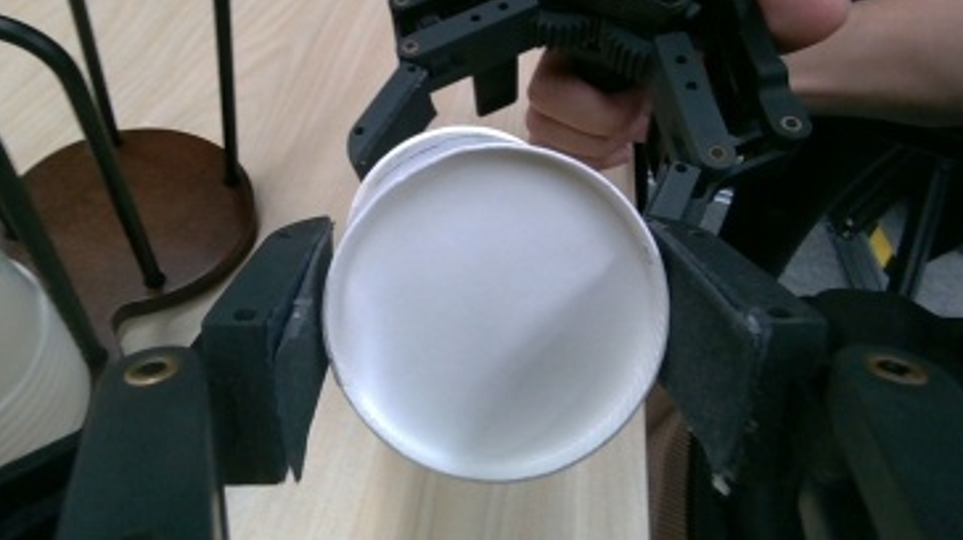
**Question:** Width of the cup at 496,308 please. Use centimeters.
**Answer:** 5.0

